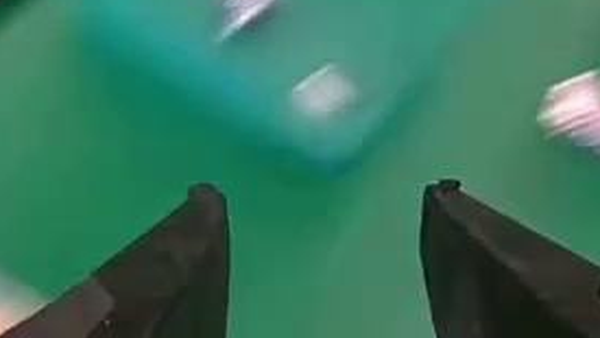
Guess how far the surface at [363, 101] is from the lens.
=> ~34.3 cm
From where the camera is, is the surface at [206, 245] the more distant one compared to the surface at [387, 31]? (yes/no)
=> no
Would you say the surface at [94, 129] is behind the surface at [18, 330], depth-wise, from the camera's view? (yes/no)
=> yes
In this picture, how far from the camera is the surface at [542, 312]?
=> ~7.2 cm
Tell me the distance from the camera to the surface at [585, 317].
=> ~6.9 cm
